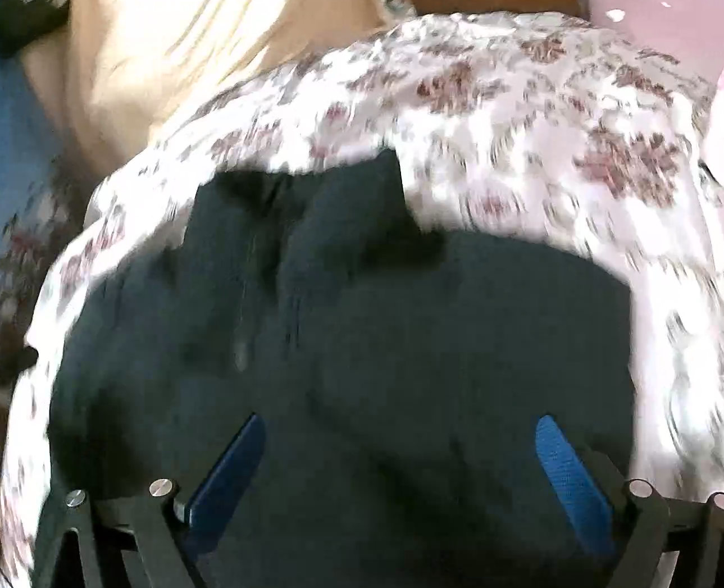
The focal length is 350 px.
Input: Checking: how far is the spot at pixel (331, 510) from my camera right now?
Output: 167 millimeters
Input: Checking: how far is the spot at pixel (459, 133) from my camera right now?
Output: 393 millimeters
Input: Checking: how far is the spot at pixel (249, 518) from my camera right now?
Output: 170 millimeters
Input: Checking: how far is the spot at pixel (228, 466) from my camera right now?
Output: 81 millimeters
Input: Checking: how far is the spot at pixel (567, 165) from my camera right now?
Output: 327 millimeters
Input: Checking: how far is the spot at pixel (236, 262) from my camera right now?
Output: 291 millimeters
